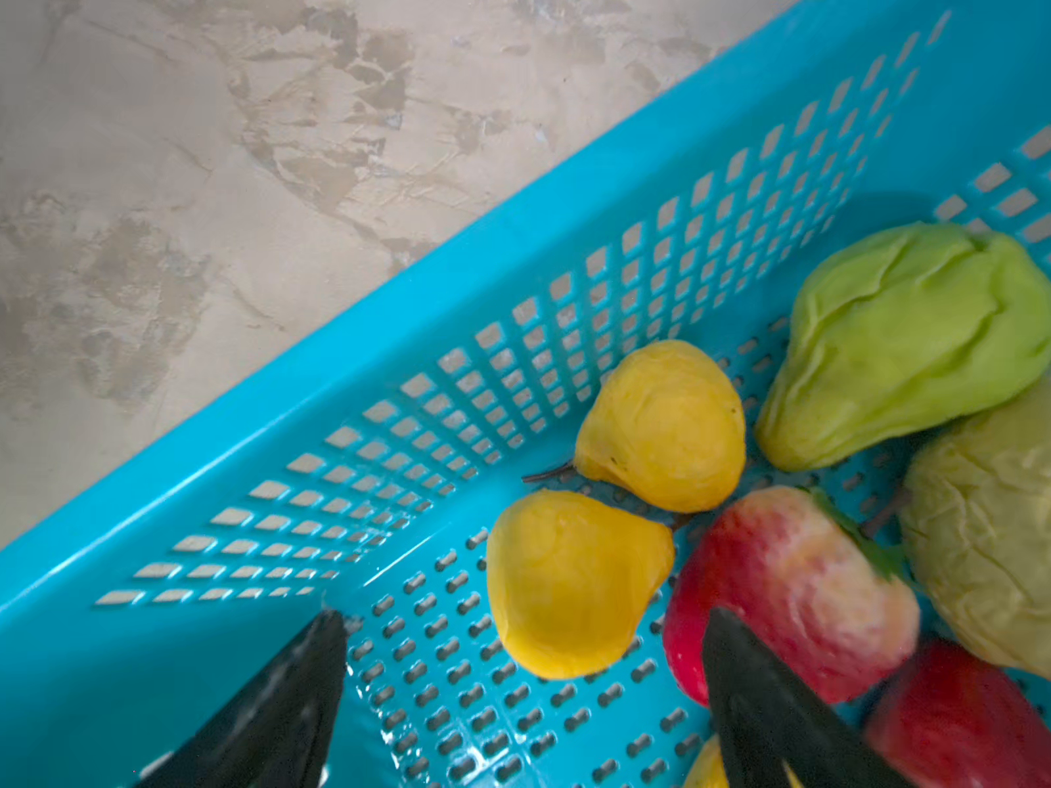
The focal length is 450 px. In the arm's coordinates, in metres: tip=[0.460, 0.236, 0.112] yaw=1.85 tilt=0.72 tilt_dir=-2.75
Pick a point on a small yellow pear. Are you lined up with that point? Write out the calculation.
Small yellow pear: pixel (660, 441)
Spot straight below the gripper: (530, 606)
Gap right in the picture: about 0.040 m
Gap up in the picture: about 0.044 m
Picture right, in the arm's axes = (cos(yaw), sin(yaw)) = (cos(1.85), sin(1.85)) = (-0.276, 0.961)
Picture up, in the arm's axes = (-sin(yaw), cos(yaw)) = (-0.961, -0.276)
Move = gap right * picture right + gap up * picture up = 0.040 * (-0.276, 0.961) + 0.044 * (-0.961, -0.276) = (-0.053, 0.026) m
New position = tip + move = (0.460, 0.236) + (-0.053, 0.026) = (0.407, 0.262) m
Length of the move = sqrt((-0.053)^2 + 0.026^2) = 0.059 m
Lined up (within 0.02 m)? 0.059 >= 0.02, so no
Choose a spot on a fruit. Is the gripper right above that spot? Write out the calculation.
Fruit: pixel (577, 556)
Spot straight below the gripper: (530, 606)
Gap right in the picture: about 0.014 m
Gap up in the picture: about 0.013 m
Picture right, in the arm's axes = (cos(yaw), sin(yaw)) = (cos(1.85), sin(1.85)) = (-0.276, 0.961)
Picture up, in the arm's axes = (-sin(yaw), cos(yaw)) = (-0.961, -0.276)
Move = gap right * picture right + gap up * picture up = 0.014 * (-0.276, 0.961) + 0.013 * (-0.961, -0.276) = (-0.016, 0.010) m
New position = tip + move = (0.460, 0.236) + (-0.016, 0.010) = (0.444, 0.246) m
Length of the move = sqrt((-0.016)^2 + 0.010^2) = 0.019 m
Lined up (within 0.02 m)? 0.019 < 0.02, so yes
